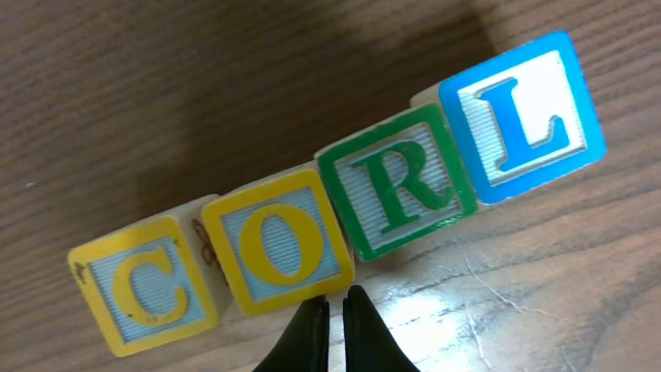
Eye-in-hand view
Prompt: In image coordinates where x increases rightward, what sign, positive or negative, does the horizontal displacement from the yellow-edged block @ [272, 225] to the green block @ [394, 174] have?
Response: positive

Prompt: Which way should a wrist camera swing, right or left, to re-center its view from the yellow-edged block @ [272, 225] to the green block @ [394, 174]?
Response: right

